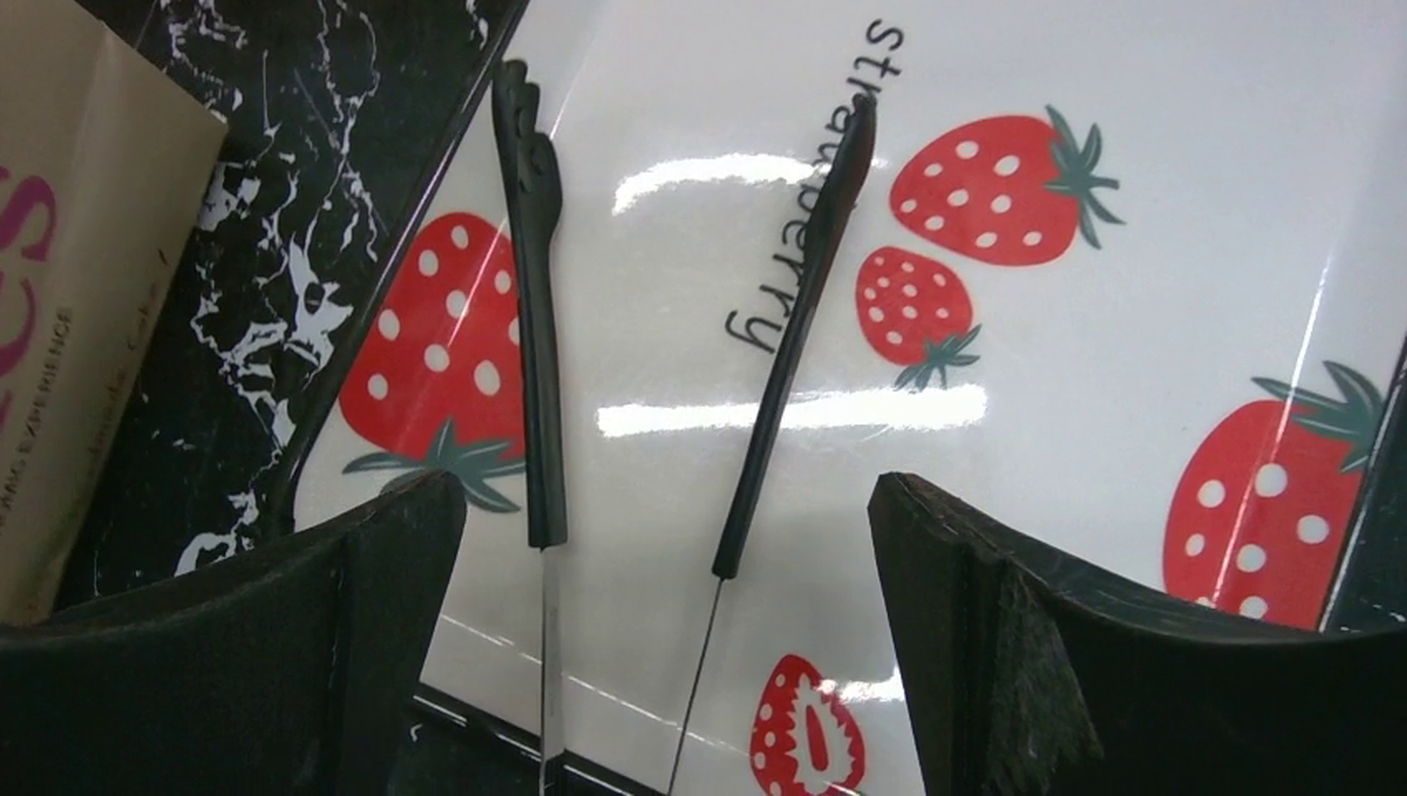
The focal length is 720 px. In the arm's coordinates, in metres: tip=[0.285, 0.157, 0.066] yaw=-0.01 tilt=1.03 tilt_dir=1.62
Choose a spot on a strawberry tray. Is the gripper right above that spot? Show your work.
Strawberry tray: pixel (1110, 327)
Spot straight below the gripper: (685, 494)
Error right in the image ≈ 0.120 m
Error up in the image ≈ 0.046 m
Image right, in the arm's axes = (cos(yaw), sin(yaw)) = (cos(-0.01), sin(-0.01)) = (1.000, -0.010)
Image up, in the arm's axes = (-sin(yaw), cos(yaw)) = (0.010, 1.000)
Move = error right × image right + error up × image up = 0.120 × (1.000, -0.010) + 0.046 × (0.010, 1.000) = (0.120, 0.045) m
Target = tip + move = (0.285, 0.157) + (0.120, 0.045) = (0.405, 0.202) m
Distance to move = √(0.120² + 0.045²) = 0.128 m
Lined up (within 0.02 m)? 0.128 ≥ 0.02, so no
